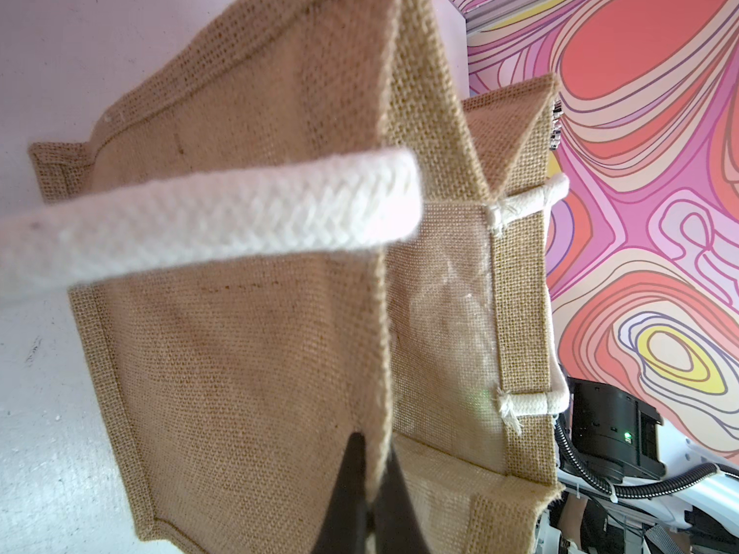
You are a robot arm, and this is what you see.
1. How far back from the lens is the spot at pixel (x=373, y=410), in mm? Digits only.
82
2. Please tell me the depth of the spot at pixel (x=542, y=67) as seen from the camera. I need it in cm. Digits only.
69.4
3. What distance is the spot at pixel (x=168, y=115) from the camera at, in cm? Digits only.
12.1
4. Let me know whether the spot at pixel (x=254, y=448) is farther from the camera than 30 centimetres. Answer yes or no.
No.
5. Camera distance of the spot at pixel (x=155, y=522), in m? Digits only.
0.217
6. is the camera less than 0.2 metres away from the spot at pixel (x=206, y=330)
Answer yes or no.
Yes.
